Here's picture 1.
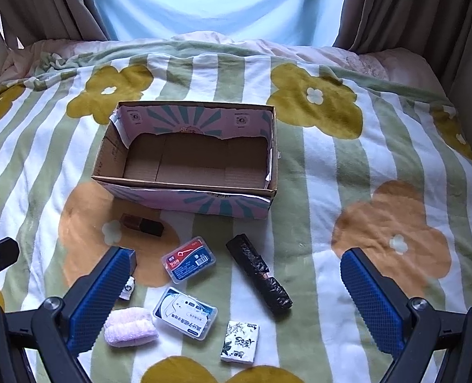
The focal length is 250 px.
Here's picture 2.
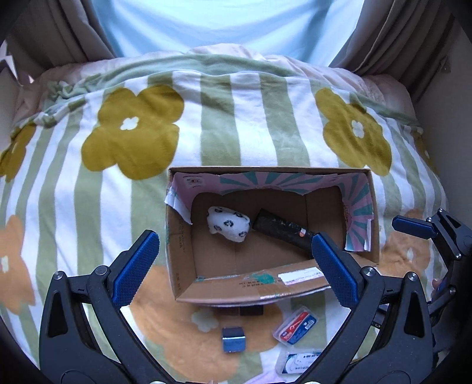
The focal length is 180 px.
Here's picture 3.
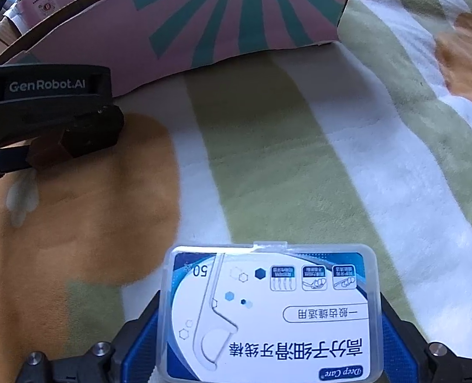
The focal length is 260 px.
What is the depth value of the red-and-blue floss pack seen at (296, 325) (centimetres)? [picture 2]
approximately 24.7 centimeters
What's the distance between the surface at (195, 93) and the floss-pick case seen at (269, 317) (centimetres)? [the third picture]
approximately 16.0 centimeters
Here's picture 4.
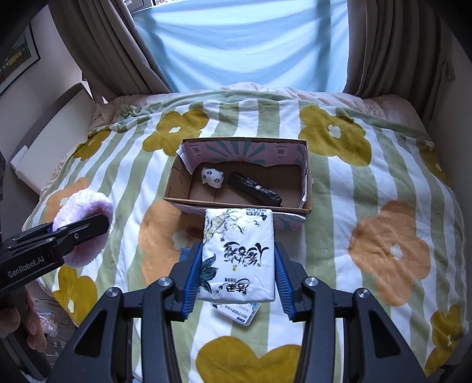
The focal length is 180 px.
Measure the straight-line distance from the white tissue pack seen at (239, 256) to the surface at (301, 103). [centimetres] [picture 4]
approximately 65.6 centimeters
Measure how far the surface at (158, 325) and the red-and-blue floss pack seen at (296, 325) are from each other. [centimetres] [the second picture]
approximately 25.4 centimeters
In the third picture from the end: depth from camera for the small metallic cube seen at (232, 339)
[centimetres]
approximately 22.1 centimeters
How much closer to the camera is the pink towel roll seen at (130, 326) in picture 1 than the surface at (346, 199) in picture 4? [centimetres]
10.9 centimeters
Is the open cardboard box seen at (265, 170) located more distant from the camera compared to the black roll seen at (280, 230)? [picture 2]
no
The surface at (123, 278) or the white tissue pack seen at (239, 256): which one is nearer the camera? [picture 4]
the white tissue pack seen at (239, 256)
